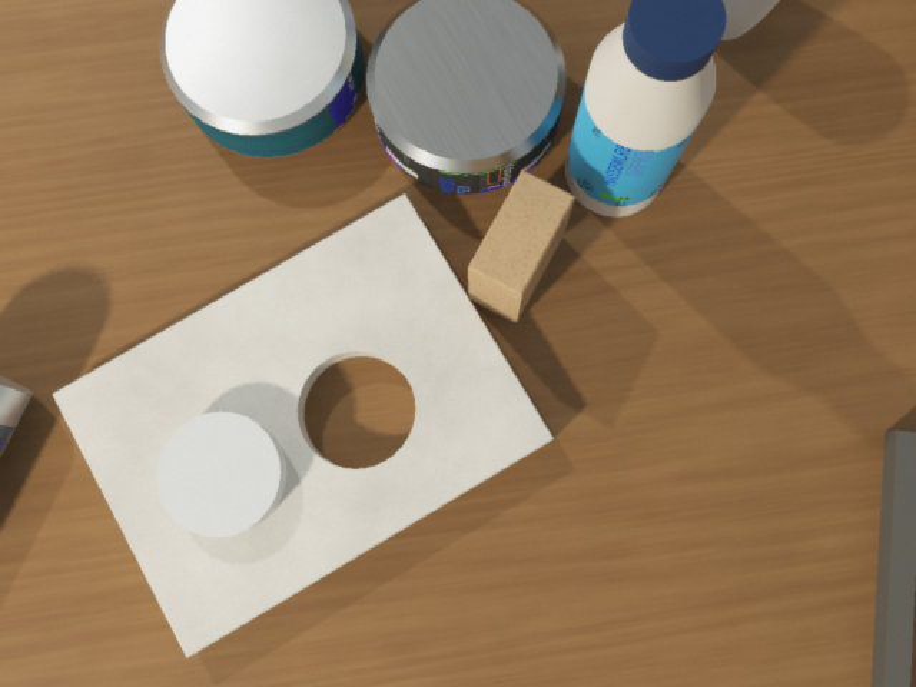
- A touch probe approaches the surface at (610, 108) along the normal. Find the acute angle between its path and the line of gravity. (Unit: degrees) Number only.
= 72
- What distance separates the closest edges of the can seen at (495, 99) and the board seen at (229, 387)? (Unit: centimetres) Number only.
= 1.0
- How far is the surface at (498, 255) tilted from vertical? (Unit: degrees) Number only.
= 90
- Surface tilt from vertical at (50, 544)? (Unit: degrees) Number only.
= 90
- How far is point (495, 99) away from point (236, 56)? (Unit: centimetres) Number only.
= 11.1
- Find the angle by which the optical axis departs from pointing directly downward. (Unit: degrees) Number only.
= 10
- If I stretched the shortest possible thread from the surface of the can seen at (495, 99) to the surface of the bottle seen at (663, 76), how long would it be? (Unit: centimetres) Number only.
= 0.8
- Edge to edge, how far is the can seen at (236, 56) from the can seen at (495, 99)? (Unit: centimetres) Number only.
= 0.6
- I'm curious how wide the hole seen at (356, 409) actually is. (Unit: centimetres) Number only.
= 5.0
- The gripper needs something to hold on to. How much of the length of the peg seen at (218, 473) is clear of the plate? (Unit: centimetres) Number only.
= 1.3
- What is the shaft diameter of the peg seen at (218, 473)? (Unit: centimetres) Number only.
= 5.0
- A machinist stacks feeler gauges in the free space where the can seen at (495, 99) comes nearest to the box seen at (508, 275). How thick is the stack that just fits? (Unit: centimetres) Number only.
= 1.2
